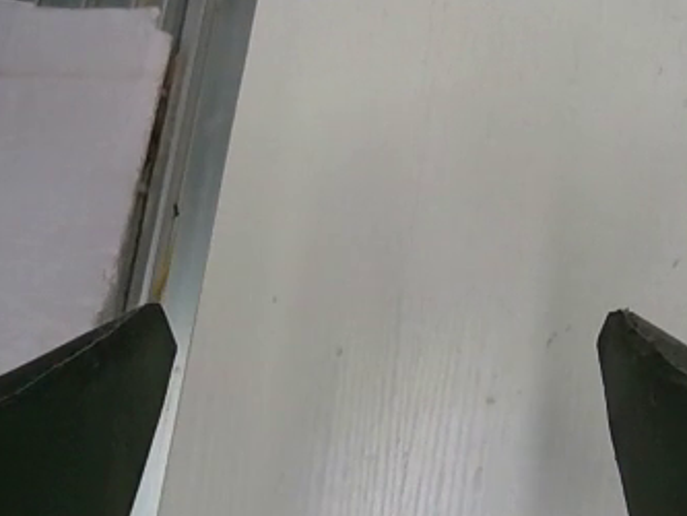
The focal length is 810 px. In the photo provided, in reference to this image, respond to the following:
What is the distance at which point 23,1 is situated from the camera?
44.4 cm

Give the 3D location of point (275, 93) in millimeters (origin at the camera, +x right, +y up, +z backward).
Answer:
(-31, 76, -378)

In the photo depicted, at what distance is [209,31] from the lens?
417mm

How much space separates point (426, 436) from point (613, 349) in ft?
0.61

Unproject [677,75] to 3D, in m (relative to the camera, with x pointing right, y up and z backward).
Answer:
(0.137, 0.075, -0.319)

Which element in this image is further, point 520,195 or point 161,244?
point 161,244

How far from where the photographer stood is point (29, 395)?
104 mm

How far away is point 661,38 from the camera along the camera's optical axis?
1.066ft

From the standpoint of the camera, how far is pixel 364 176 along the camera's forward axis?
354mm

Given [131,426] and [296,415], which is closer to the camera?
[131,426]

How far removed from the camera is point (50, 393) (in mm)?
107

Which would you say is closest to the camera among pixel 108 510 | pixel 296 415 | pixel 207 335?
pixel 108 510

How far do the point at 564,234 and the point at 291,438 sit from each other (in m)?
0.14

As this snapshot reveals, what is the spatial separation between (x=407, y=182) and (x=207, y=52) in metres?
0.14

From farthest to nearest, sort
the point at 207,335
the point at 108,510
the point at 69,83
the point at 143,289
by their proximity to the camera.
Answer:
the point at 69,83 → the point at 143,289 → the point at 207,335 → the point at 108,510

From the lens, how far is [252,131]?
1.238 ft

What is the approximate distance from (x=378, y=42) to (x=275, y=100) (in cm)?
5.5

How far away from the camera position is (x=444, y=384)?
322mm

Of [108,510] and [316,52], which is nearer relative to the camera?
[108,510]

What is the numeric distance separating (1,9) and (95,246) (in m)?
0.16

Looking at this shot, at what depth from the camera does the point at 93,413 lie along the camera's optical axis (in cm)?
12.0

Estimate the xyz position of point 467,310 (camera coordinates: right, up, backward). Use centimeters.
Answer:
(5.1, -2.1, -32.6)

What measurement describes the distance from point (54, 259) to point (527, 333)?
224 mm
